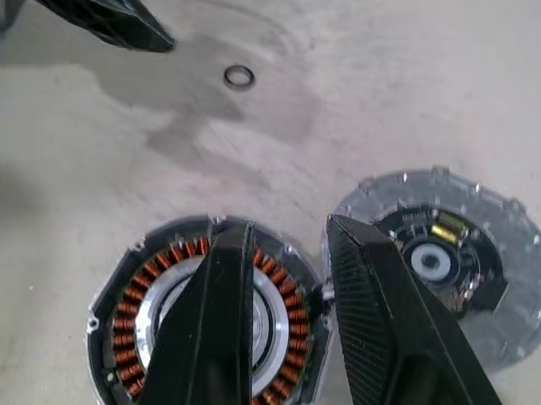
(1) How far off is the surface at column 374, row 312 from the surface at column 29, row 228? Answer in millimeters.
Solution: 172 mm
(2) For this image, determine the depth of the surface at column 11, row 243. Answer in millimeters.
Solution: 174 mm
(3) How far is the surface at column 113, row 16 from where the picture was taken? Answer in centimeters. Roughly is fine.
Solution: 17 cm
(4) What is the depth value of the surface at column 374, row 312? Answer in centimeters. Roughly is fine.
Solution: 7 cm
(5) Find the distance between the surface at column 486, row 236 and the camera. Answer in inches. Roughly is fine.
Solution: 7 in
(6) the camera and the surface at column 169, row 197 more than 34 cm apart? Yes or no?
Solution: no
